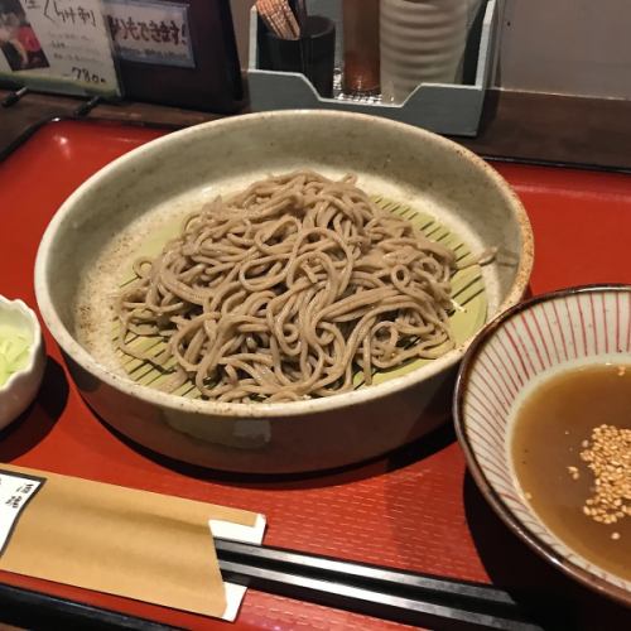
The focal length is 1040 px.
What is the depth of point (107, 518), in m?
0.408
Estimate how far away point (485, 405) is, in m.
0.395
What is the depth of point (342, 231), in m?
0.490
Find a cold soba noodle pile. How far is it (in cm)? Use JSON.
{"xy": [290, 293], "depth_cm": 46.5}
